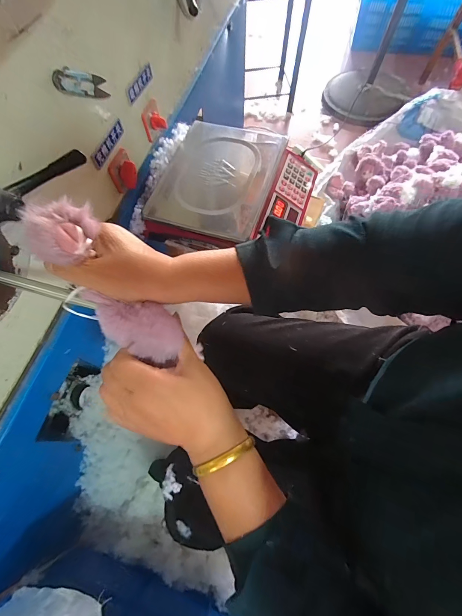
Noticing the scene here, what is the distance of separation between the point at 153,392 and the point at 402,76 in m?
2.119

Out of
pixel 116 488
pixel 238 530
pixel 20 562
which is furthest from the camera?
pixel 116 488

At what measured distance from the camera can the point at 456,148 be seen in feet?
3.563

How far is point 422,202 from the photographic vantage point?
99.6 cm

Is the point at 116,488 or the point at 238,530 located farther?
the point at 116,488

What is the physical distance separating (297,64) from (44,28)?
4.616 ft

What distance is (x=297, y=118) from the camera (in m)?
1.522

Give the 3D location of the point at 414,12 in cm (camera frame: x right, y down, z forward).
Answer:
(93.4, -150.7, 150.2)

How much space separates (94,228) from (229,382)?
1.056ft

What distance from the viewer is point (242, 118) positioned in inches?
58.21

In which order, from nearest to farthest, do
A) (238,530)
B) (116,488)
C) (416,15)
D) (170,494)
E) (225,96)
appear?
(238,530), (170,494), (116,488), (225,96), (416,15)

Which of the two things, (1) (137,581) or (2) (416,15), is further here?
(2) (416,15)

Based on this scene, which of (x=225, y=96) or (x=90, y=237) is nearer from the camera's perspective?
(x=90, y=237)

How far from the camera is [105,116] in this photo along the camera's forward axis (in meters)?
0.481

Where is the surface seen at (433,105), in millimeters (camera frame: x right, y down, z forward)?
(883, -883, 1285)

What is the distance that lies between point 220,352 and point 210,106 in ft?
4.520

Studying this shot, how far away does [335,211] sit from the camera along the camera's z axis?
1150mm

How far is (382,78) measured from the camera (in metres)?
1.527

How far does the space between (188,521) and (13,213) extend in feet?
1.596

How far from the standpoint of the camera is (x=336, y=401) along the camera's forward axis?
404 mm

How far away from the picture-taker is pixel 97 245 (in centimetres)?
25.7

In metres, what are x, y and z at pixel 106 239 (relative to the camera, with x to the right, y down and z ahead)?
(-0.109, -0.060, 0.260)

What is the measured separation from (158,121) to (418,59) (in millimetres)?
1846
